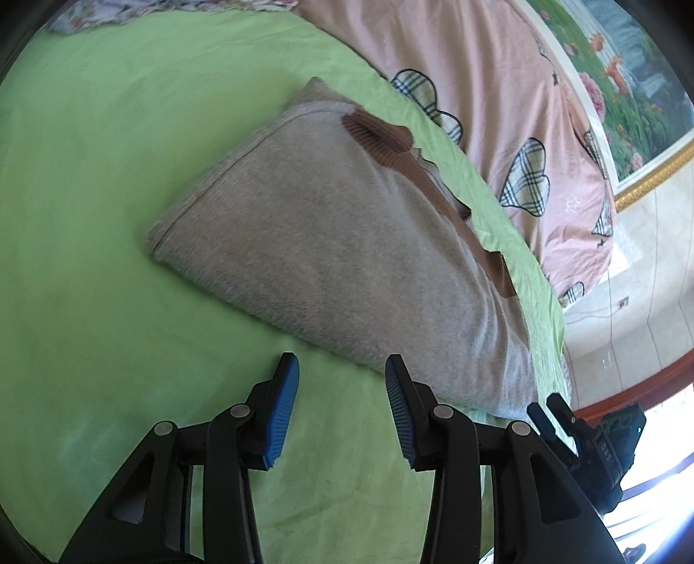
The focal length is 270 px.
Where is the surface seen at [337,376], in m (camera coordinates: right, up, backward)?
(-0.003, -0.045, -0.136)

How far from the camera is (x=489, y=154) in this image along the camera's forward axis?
47.6cm

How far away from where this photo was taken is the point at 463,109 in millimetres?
412

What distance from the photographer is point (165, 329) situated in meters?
0.088

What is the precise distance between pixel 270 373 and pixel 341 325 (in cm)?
4.4

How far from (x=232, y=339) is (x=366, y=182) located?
0.150 m

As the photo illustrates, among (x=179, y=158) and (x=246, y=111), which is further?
(x=246, y=111)

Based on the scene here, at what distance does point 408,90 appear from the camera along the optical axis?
418 millimetres

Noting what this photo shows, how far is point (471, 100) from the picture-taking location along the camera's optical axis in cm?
38.6

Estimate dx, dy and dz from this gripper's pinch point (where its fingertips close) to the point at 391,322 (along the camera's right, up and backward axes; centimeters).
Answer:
(3.0, 1.5, -3.0)

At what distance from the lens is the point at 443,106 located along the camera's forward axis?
0.419 meters

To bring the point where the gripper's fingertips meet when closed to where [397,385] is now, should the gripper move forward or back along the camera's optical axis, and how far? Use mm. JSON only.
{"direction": "back", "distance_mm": 32}

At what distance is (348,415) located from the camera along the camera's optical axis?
0.430 feet

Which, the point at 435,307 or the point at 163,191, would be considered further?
the point at 435,307

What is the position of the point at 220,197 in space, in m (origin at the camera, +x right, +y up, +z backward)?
(-0.059, 0.046, -0.115)

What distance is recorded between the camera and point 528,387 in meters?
0.307

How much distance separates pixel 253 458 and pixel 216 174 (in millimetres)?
127

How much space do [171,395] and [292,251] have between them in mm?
88

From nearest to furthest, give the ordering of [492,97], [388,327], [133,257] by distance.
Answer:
[133,257]
[388,327]
[492,97]

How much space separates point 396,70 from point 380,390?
54.7 centimetres

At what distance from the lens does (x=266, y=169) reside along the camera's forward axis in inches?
5.40

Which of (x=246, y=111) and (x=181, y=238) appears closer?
(x=181, y=238)

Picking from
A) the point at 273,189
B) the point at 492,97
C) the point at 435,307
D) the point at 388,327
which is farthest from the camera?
the point at 492,97

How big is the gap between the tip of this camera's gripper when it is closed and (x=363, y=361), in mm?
20

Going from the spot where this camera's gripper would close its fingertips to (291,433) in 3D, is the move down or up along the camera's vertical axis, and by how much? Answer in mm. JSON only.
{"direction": "down", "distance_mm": 29}

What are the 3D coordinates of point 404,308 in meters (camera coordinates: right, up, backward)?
(0.041, -0.011, -0.173)

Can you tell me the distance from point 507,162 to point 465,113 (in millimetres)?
156
